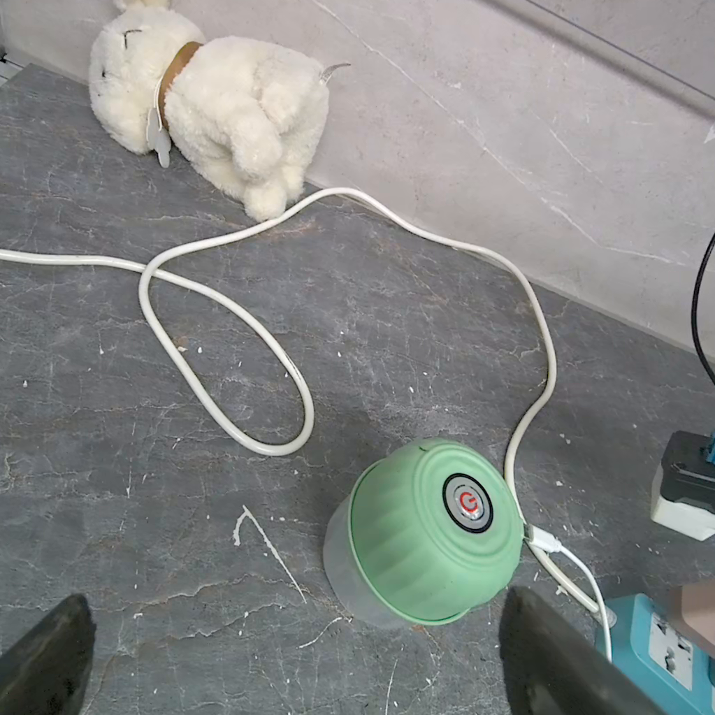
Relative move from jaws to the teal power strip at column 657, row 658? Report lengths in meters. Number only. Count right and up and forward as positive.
[0.246, -0.231, 0.138]

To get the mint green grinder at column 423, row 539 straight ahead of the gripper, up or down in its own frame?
down

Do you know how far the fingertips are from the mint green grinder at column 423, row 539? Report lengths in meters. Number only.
0.149

